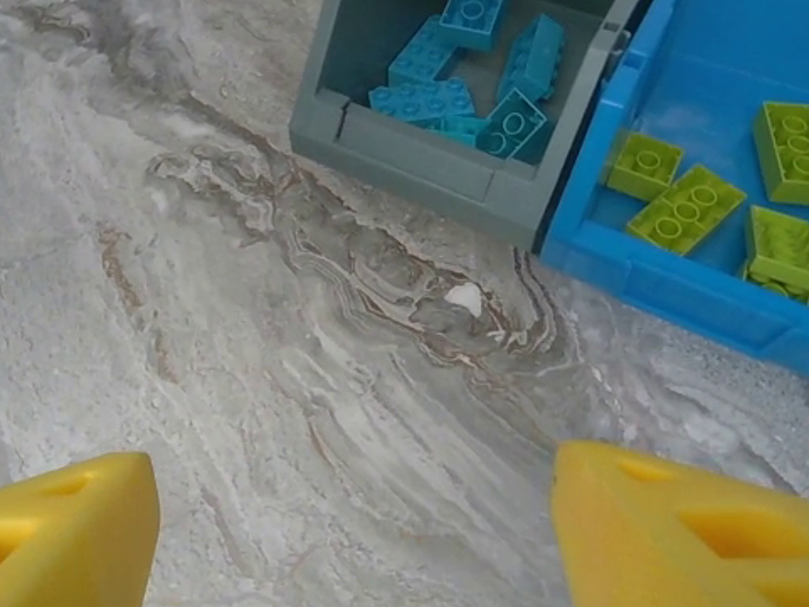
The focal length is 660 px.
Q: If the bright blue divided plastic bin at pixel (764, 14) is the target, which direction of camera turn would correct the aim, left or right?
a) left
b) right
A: b
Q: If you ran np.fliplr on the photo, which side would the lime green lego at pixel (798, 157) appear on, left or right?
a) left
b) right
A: a
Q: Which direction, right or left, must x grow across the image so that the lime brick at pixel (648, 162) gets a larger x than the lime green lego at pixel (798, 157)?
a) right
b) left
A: b
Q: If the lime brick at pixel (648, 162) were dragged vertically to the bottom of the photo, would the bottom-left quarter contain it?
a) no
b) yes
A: a
